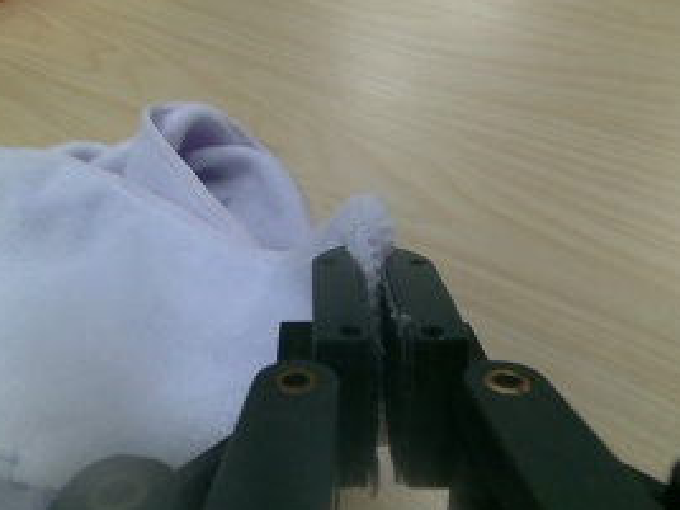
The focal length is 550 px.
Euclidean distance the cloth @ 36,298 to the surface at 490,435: 14.5cm
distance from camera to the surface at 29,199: 17.5cm
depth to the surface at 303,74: 30.3cm
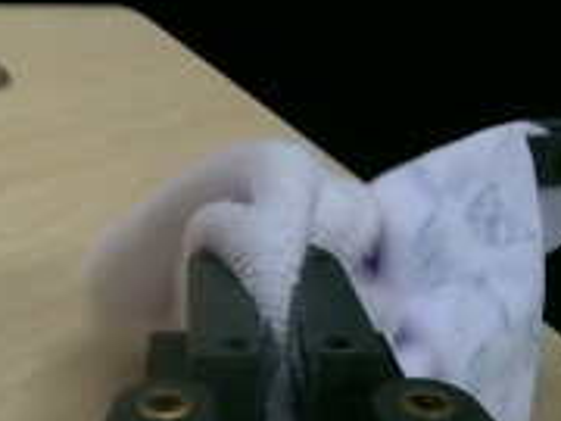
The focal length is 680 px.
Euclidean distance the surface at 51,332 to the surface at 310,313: 24.4cm
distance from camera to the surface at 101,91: 50.6cm
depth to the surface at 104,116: 48.0cm
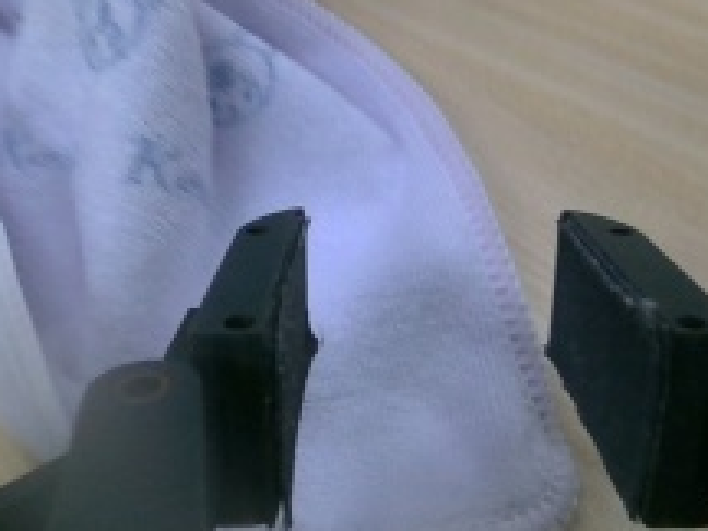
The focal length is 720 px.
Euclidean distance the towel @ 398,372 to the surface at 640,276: 5.2cm
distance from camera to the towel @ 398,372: 12.3cm
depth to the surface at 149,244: 14.4cm
